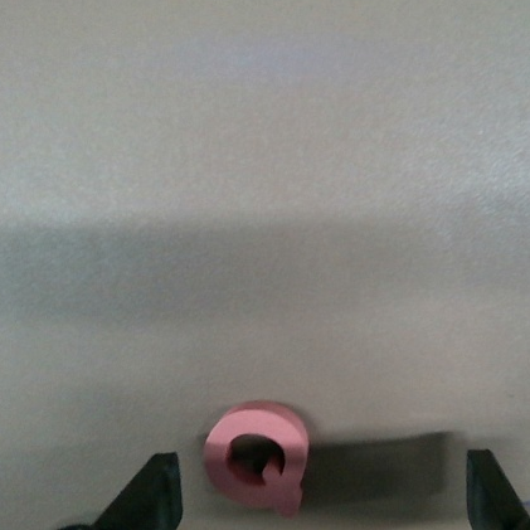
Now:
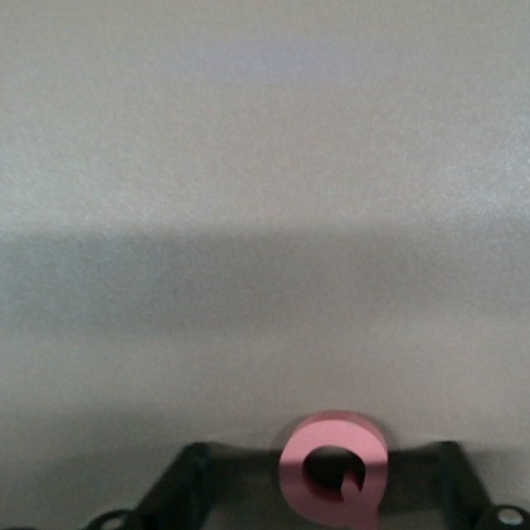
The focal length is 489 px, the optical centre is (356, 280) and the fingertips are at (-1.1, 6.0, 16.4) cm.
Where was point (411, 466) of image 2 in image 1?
[332, 450]
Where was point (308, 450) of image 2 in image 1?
[231, 437]
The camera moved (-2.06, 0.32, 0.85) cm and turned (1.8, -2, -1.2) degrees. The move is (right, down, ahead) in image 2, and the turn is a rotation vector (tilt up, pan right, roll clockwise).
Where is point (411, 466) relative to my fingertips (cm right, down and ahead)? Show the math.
Match in image 1: (332, 450)
Lens distortion: small
With the camera's turn undone = (332, 450) rotated by (-1.8, 2, 1.2) degrees = (345, 467)
Shift in x = 345 - 411 = -66 px
Pixels from centre = 345 - 356 = -11 px
Depth = (focal length * move right - pixels from centre * move ahead) / shift = (489 * (-2.06) - (-11) * 0.85) / (-66) = (-1007.34 - (-9.35)) / (-66) = -997.99 / (-66) = 15.1 cm
Right of the camera = (x - centre x) * depth / focal length = (411 - 356) * 15.1 / 489 = 1.7 cm
Down from the camera = (y - centre y) * depth / focal length = (466 - 280) * 15.1 / 489 = 5.7 cm
Offset = (right, down, depth) - fingertips = (1.7, 5.7, 15.1) - (-1.1, 6.0, 16.4) = (2.8, -0.3, -1.3) cm
Between the fingers? maybe
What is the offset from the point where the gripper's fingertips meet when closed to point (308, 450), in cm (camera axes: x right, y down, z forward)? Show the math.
Match in image 1: (231, 437)
Lens distortion: small
With the camera's turn undone = (231, 437) rotated by (-1.8, 2, 1.2) degrees = (244, 450)
Shift in x = 244 - 308 = -64 px
Pixels from centre = 244 - 356 = -112 px
Depth = (focal length * move right - pixels from centre * move ahead) / shift = (489 * (-2.06) - (-112) * 0.85) / (-64) = (-1007.34 - (-95.2)) / (-64) = -912.14 / (-64) = 14.3 cm
Right of the camera = (x - centre x) * depth / focal length = (308 - 356) * 14.3 / 489 = -1.4 cm
Down from the camera = (y - centre y) * depth / focal length = (450 - 280) * 14.3 / 489 = 5.0 cm
Offset = (right, down, depth) - fingertips = (-1.4, 5.0, 14.3) - (-1.1, 6.0, 16.4) = (-0.3, -1.0, -2.1) cm
Between the fingers? maybe
